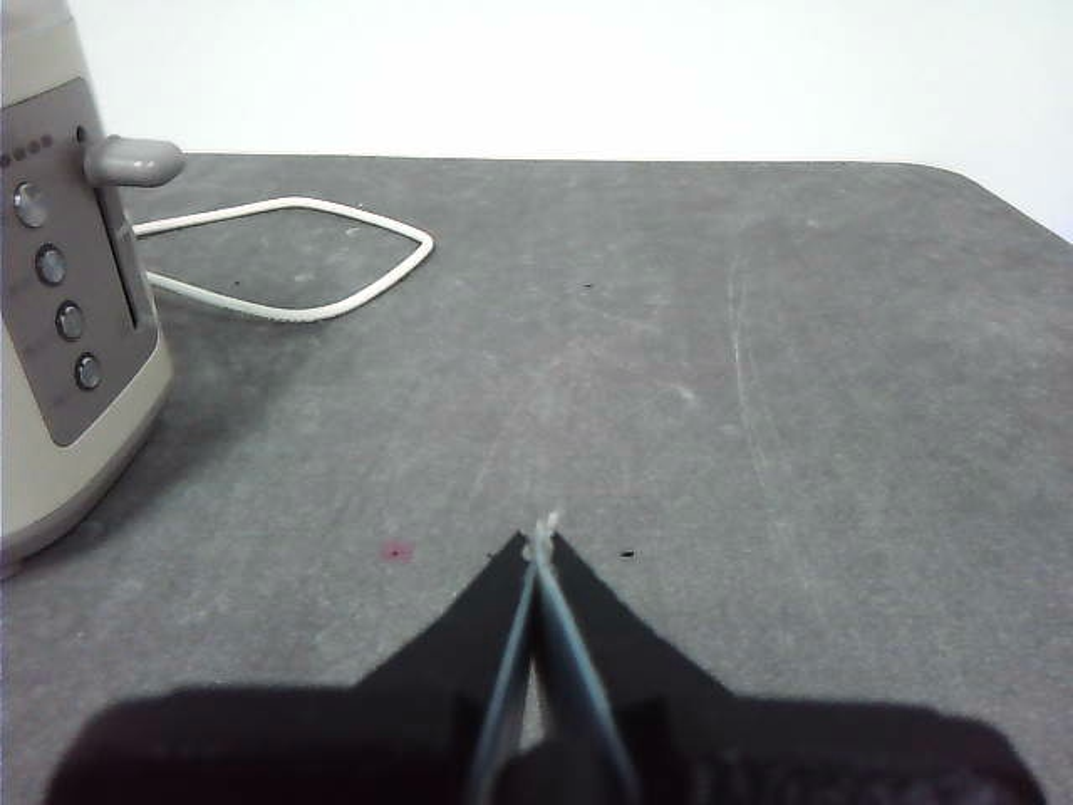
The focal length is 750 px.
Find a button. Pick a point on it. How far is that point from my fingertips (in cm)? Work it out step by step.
Where the fingertips would meet: at (549, 545), depth ≈ 13.4 cm
Button: at (31, 205), depth ≈ 24.0 cm
Forward = object depth − fingertip depth = 24.0 − 13.4 = 10.6 cm
Right of the fingertips ≈ -16.4 cm
Down from the fingertips ≈ -8.8 cm
Total distance = √(forward² + right² + down²) = √(10.6² + (-16.4)² + (-8.8)²) = 21.4 cm
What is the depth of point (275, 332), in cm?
42.7
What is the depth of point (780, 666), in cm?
24.9
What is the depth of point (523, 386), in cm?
38.7
